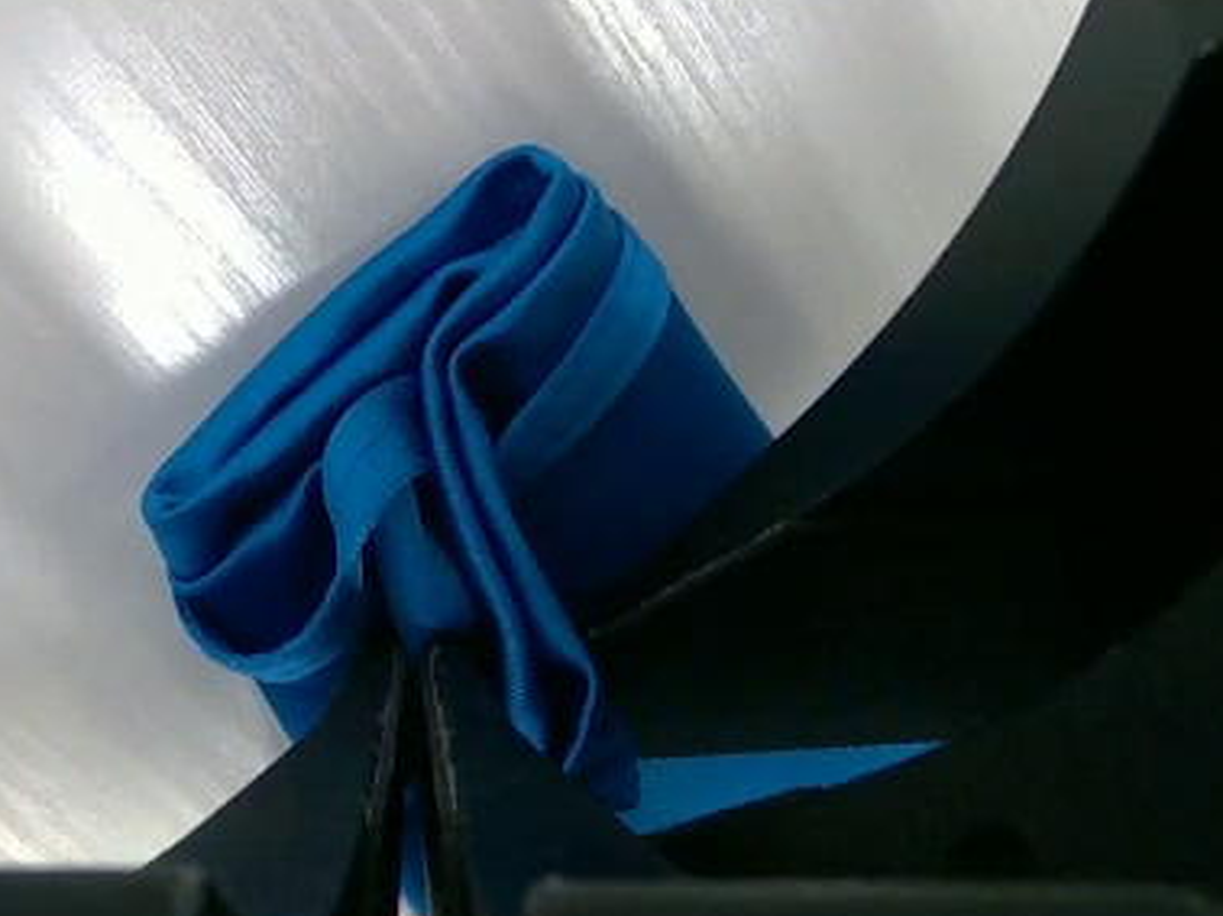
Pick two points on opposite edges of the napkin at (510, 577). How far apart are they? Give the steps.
True size ~ 7.2 cm
Edges: (282, 723), (760, 419)
Size in pixels = sqrt((760 - 282)**2 + (723 - 419)**2) = 566 px
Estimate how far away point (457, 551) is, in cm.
14.1
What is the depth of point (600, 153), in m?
0.16
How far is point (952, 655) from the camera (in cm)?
13.8
